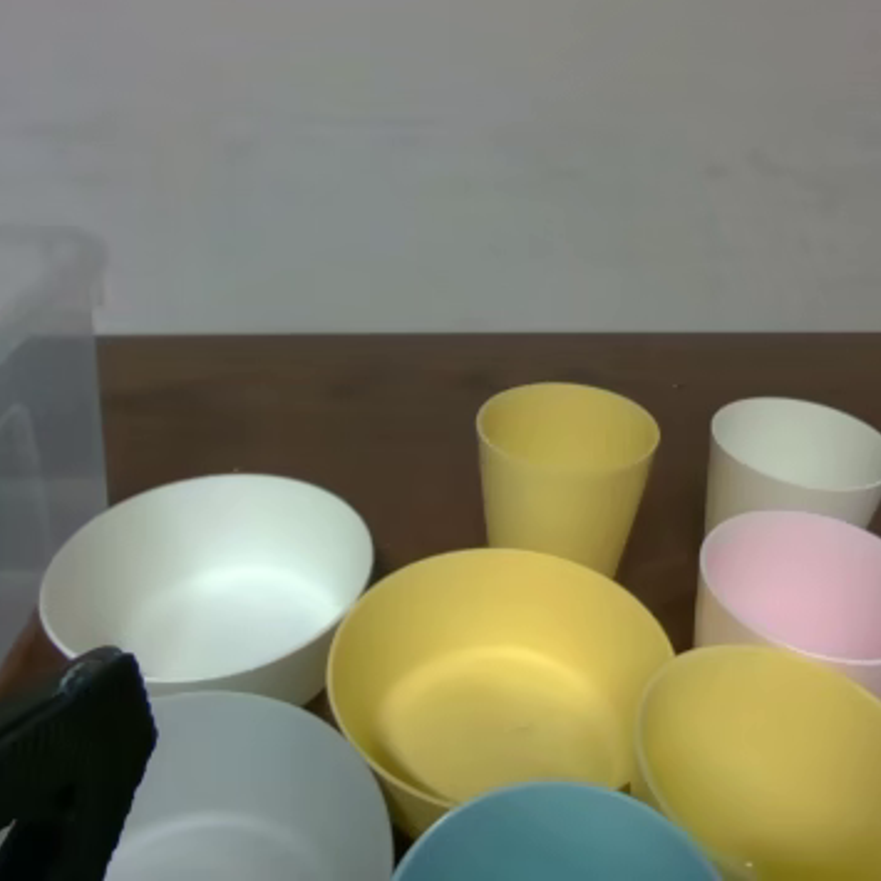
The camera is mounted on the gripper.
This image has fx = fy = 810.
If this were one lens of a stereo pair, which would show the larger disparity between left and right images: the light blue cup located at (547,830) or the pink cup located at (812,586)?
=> The light blue cup
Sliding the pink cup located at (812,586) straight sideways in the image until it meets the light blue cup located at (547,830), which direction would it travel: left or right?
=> Left
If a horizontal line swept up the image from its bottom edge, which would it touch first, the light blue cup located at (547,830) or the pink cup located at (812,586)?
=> The light blue cup
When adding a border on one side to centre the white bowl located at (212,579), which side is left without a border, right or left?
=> Right
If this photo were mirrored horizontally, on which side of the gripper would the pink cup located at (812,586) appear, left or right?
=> Left
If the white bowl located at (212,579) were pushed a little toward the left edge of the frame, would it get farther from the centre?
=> Yes
